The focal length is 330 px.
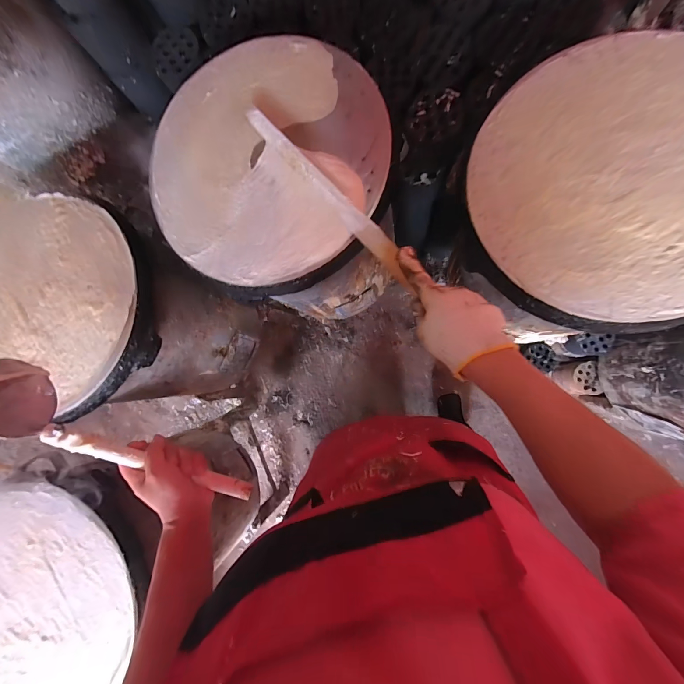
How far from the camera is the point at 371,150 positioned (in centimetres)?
47.8

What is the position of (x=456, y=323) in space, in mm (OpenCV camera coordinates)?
(123, -19, 352)

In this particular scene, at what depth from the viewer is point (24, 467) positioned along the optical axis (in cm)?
66.8

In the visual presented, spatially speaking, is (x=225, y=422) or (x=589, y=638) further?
(x=225, y=422)

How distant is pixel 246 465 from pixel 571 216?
94.4 centimetres

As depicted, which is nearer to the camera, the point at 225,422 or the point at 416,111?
the point at 416,111

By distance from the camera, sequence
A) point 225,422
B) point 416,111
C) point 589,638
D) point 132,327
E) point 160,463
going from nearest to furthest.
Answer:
point 589,638 → point 160,463 → point 132,327 → point 416,111 → point 225,422

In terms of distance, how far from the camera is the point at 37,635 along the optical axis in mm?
515

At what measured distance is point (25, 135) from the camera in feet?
2.078

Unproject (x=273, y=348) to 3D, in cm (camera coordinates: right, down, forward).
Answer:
(-27.3, 2.5, 131.8)

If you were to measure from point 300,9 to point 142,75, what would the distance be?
13.21 inches

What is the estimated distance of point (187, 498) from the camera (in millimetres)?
392

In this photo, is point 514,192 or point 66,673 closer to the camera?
point 514,192

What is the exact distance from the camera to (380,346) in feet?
4.211

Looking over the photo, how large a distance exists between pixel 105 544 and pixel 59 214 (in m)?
0.557

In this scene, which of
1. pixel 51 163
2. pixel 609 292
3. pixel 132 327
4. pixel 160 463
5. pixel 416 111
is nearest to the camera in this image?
pixel 160 463

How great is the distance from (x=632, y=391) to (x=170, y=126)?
119.8 centimetres

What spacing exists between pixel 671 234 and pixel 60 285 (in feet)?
2.951

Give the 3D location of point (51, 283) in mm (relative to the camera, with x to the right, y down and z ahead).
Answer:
(-485, -98, 547)

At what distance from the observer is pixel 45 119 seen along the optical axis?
0.631 metres

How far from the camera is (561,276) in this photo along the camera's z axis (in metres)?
0.445

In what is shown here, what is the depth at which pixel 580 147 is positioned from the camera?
1.504 ft

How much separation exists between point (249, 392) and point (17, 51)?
1.040 m
